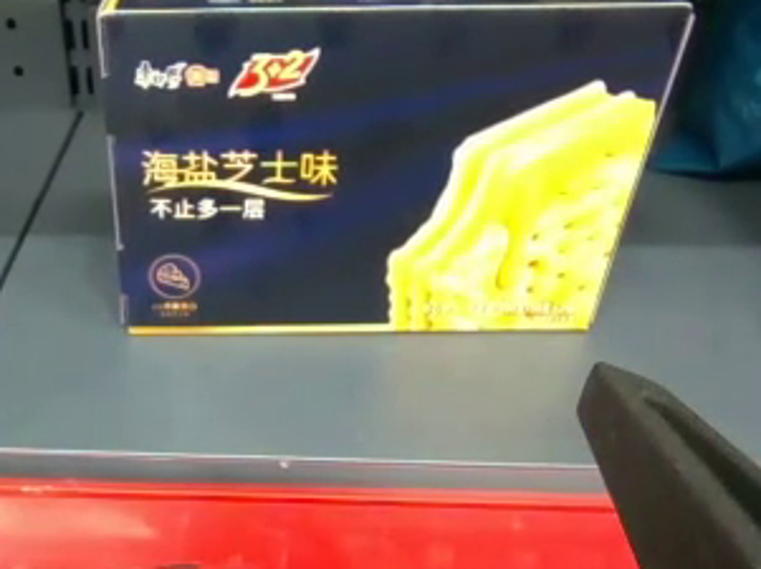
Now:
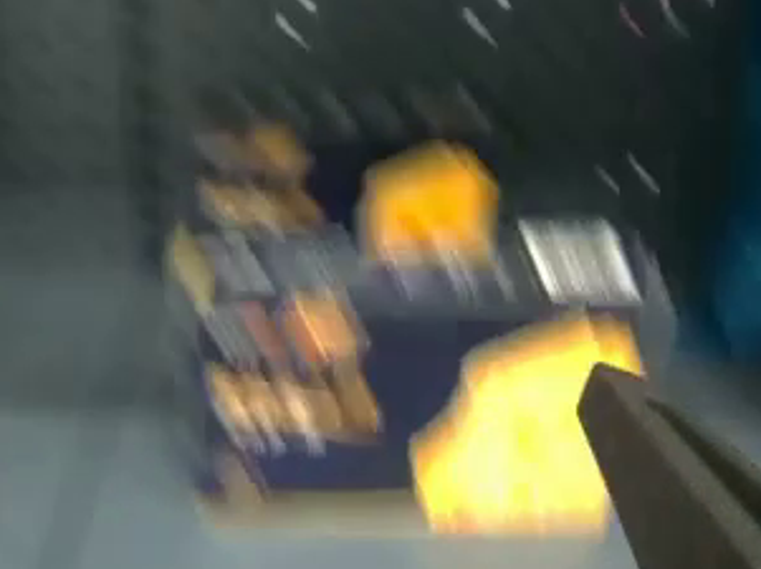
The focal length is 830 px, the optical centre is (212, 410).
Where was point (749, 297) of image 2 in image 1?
[742, 109]
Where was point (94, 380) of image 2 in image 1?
[1, 204]
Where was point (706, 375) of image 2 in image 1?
[696, 194]
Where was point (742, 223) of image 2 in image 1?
[734, 30]
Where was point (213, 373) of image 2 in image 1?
[139, 142]
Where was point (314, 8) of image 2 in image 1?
out of view
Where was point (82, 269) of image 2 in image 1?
out of view
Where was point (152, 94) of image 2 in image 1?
out of view
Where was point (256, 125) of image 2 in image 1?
out of view
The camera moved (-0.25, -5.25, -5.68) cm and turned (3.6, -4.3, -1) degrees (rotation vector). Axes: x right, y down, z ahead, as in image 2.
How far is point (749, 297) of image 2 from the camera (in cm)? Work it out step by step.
In image 1: (742, 109)
Lens distortion: small
Without the rotation = (742, 109) rotated by (-3.6, 4.3, 1) degrees = (827, 163)
Shift in y = 163 - 297 = -134 px
Pixels from centre = 163 - 410 = -247 px
Depth = (focal length * move down - pixels from centre * move ahead) / shift = (830 * (-5.25) - (-247) * (-5.68)) / (-134) = (-4357.5 - 1402.96) / (-134) = -5760.46 / (-134) = 43.0 cm
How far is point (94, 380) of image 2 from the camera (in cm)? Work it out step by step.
In image 1: (1, 204)
Lens distortion: small
Without the rotation = (1, 204) rotated by (-3.6, 4.3, 1) degrees = (72, 258)
Shift in y = 258 - 380 = -122 px
Pixels from centre = 258 - 410 = -152 px
Depth = (focal length * move down - pixels from centre * move ahead) / shift = (830 * (-5.25) - (-152) * (-5.68)) / (-122) = (-4357.5 - 863.36) / (-122) = -5220.86 / (-122) = 42.8 cm
